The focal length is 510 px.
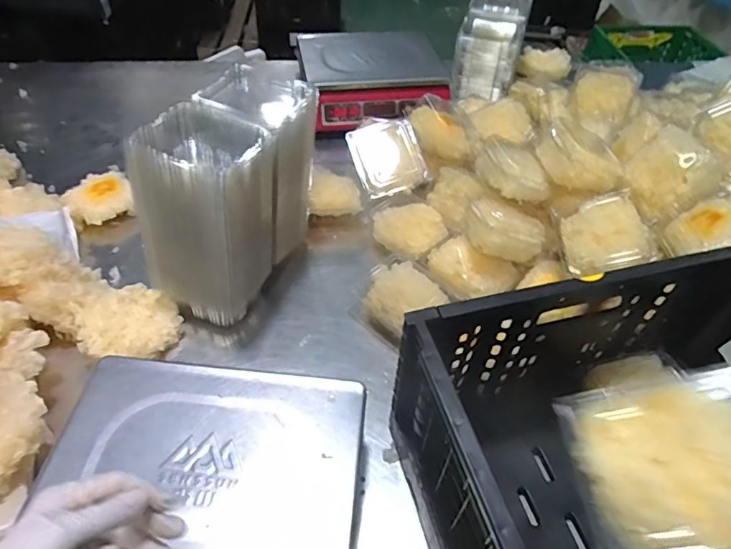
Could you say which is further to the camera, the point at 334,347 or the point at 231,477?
the point at 334,347

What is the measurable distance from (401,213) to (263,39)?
6.812 feet

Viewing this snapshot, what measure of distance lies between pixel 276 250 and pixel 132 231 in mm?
295

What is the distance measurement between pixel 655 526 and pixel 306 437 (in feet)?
1.01

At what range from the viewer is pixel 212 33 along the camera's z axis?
2.60 meters

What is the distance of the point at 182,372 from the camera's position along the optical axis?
1.789ft

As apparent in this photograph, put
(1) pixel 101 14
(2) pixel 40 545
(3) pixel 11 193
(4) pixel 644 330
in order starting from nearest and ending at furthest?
(2) pixel 40 545 < (4) pixel 644 330 < (3) pixel 11 193 < (1) pixel 101 14

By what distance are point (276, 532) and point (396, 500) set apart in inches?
7.04

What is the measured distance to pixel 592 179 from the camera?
0.72 metres

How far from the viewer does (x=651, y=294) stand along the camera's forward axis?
22.37 inches

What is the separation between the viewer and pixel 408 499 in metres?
0.59

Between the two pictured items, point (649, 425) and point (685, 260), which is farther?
point (685, 260)

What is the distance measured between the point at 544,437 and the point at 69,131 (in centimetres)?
104.9

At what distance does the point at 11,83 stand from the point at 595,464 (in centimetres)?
137.8

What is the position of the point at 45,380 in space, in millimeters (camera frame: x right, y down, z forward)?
(-414, 137, 658)

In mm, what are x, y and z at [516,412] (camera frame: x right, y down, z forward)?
(183, 167, 616)

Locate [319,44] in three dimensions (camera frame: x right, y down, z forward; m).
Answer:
(-0.099, -0.498, 1.101)

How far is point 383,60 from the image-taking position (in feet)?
3.36

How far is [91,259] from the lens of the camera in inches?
33.40

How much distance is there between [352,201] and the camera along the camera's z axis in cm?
86.4

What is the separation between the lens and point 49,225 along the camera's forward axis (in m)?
0.76

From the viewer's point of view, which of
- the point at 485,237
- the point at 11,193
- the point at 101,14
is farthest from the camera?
the point at 101,14

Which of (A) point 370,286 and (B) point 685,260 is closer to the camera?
(B) point 685,260
